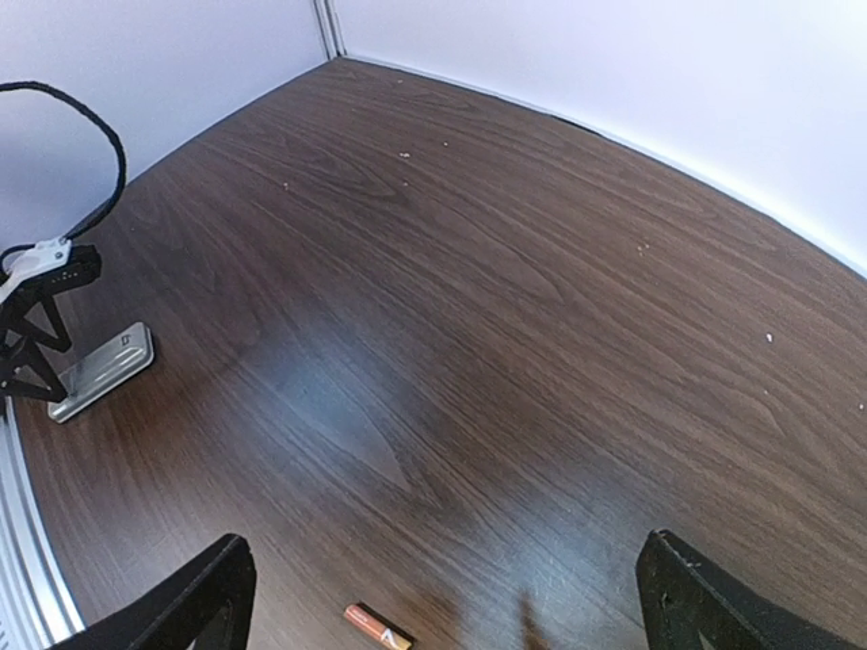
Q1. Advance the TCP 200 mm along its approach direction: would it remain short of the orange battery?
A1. No

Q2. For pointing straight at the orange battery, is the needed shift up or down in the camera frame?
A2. Down

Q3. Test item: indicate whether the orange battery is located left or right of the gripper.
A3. Left

